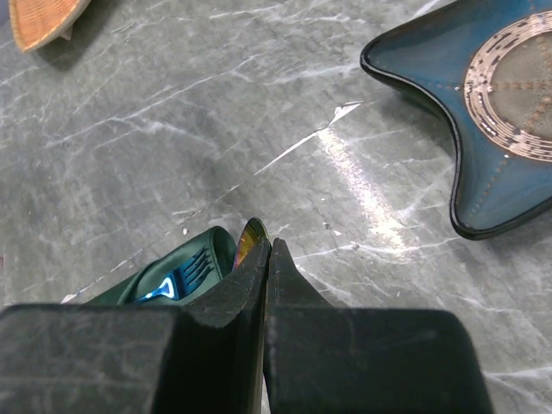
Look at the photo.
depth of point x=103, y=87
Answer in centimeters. 39.0 centimeters
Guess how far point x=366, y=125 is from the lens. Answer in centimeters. 25.3 centimeters
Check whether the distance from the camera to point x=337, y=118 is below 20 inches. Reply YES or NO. YES
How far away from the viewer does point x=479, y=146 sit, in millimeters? 205 millimeters
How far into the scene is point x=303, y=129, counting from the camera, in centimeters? 27.2 centimeters
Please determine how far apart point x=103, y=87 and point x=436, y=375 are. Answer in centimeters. 44.9 centimeters
